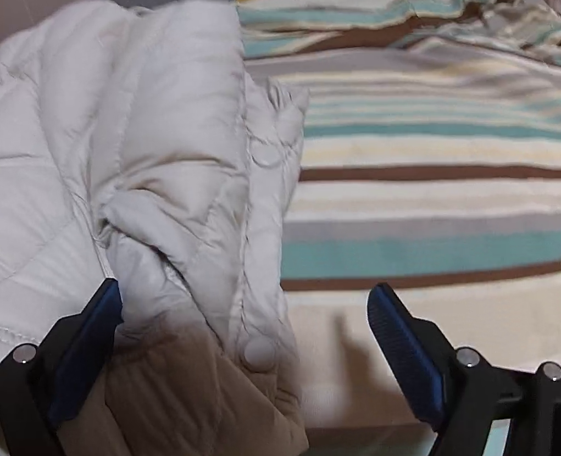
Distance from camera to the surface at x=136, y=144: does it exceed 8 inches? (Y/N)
N
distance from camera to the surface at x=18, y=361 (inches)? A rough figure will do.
Approx. 2 inches
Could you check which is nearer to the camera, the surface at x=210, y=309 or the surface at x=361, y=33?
The surface at x=210, y=309
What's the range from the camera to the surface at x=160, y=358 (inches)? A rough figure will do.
Approx. 4 inches
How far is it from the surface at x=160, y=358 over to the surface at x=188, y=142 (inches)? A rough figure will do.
Approx. 3 inches
